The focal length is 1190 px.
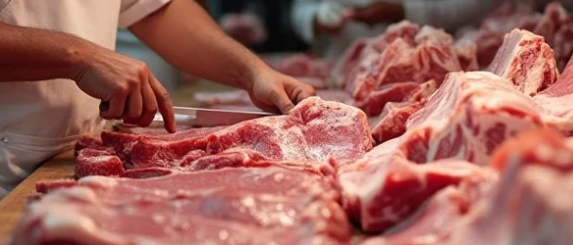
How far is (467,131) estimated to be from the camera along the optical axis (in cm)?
249

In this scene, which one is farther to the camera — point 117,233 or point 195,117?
point 195,117

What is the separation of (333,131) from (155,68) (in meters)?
2.40

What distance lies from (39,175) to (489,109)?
1336 mm

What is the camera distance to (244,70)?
152 inches

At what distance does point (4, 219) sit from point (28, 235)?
698 millimetres

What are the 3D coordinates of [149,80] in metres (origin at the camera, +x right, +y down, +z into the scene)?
(-0.36, -0.11, 3.14)

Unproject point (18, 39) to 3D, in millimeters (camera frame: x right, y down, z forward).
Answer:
(-681, -211, 3011)

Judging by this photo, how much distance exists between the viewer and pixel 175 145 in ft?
10.3

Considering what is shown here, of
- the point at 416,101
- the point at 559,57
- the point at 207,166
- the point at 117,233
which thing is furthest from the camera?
the point at 559,57

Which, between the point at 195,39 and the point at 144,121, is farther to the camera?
the point at 195,39

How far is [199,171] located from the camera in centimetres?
272

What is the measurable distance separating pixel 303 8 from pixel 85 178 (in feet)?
12.7

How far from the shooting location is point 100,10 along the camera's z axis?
138 inches

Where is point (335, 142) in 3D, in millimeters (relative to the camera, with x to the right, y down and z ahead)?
(128, 52, 3109)

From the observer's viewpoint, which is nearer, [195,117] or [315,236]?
[315,236]

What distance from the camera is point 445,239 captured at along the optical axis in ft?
6.96

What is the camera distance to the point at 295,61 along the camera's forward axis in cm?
536

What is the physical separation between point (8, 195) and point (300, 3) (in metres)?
3.74

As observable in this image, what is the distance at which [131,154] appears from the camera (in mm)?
3120

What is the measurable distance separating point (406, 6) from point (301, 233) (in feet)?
12.2

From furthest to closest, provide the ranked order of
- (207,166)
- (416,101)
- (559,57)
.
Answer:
(559,57) → (416,101) → (207,166)

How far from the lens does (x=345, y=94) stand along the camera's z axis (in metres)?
4.52
